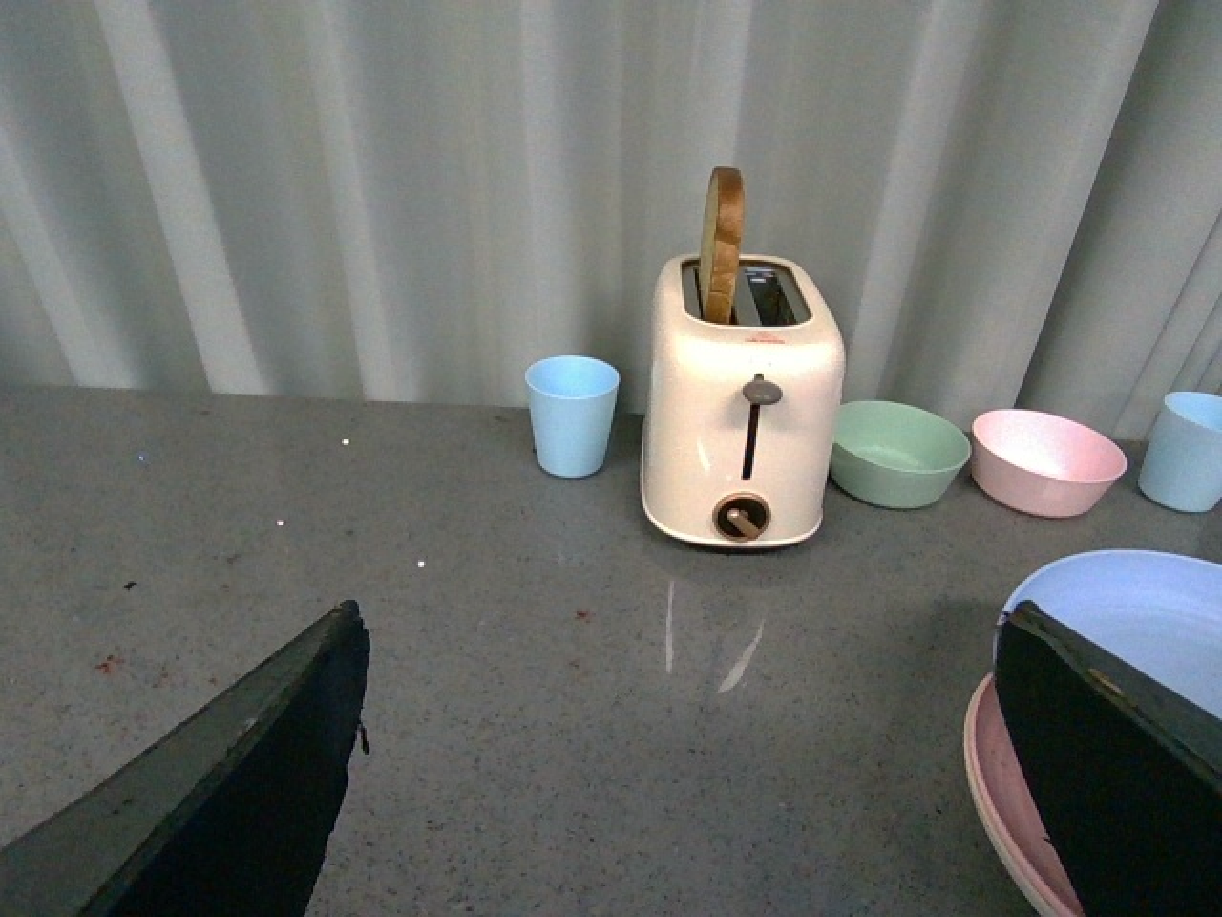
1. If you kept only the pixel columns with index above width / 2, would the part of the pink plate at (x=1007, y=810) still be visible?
Yes
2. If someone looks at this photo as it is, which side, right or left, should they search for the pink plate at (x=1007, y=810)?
Right
